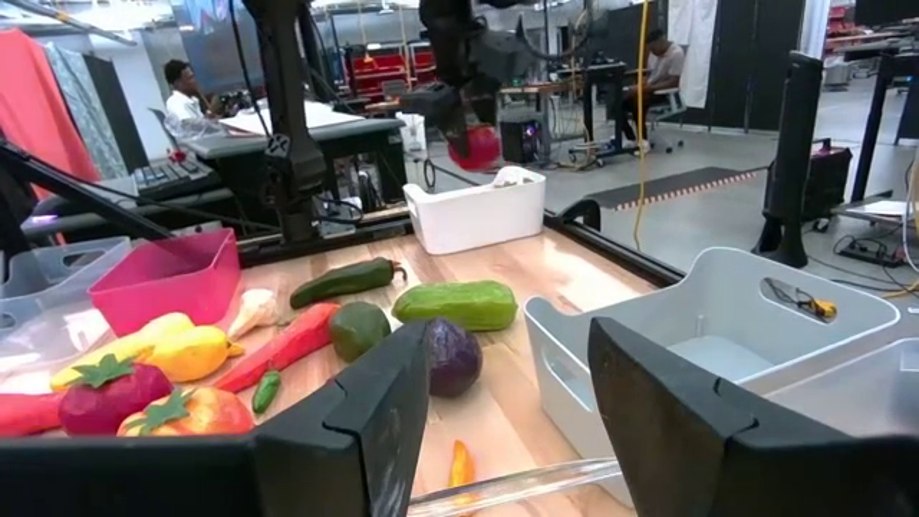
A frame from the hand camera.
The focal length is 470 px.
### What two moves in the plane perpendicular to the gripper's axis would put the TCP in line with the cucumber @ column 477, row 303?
left by 0.2 cm, then down by 13.7 cm

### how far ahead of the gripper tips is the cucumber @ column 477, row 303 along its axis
30.2 cm

